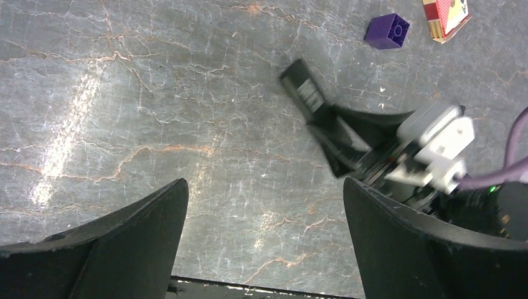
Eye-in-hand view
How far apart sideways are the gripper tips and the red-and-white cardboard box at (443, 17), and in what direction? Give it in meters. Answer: Just about 0.27 m right.
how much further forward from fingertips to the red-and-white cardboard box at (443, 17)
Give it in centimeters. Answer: Around 33 cm forward.
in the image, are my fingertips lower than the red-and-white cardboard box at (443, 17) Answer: Yes.
